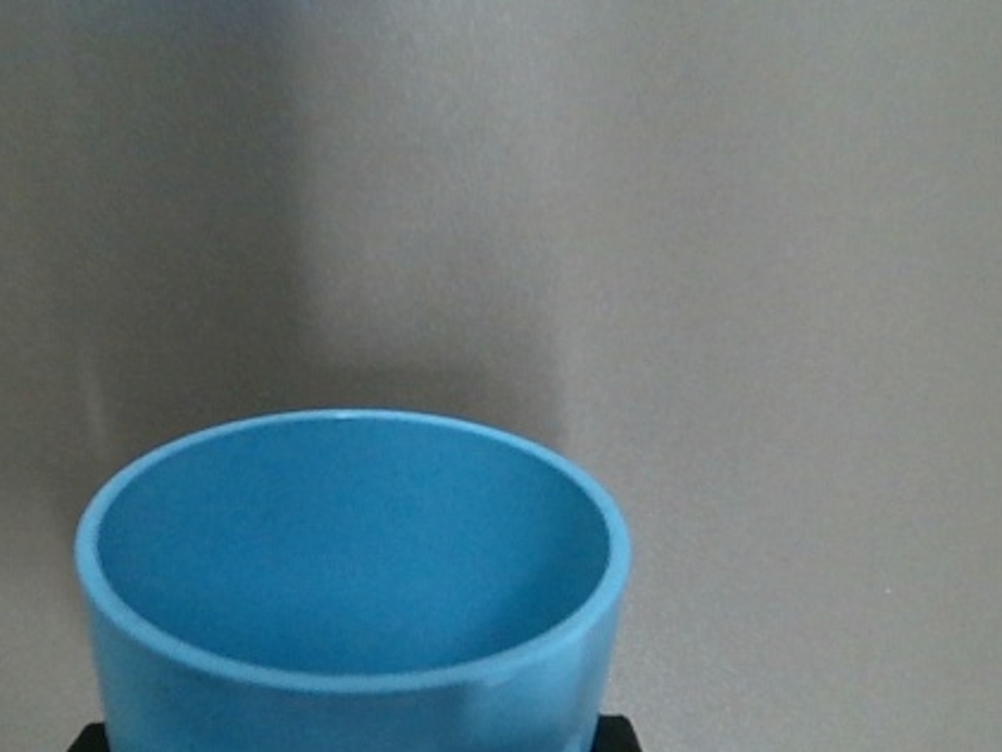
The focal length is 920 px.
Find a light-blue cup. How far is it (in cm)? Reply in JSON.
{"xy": [353, 605], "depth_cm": 17.3}
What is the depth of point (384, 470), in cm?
16.4
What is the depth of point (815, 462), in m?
0.20
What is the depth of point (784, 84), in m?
0.19
